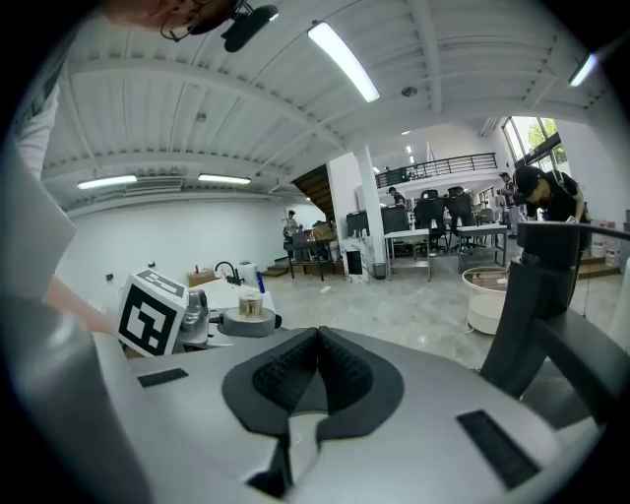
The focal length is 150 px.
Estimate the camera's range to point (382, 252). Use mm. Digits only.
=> 2869
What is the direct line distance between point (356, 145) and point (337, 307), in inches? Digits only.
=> 126.6
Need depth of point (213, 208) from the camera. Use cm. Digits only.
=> 400.0
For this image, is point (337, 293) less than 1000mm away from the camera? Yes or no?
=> No.
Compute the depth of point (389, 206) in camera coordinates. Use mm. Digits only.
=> 2858
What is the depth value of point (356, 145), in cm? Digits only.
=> 271.8
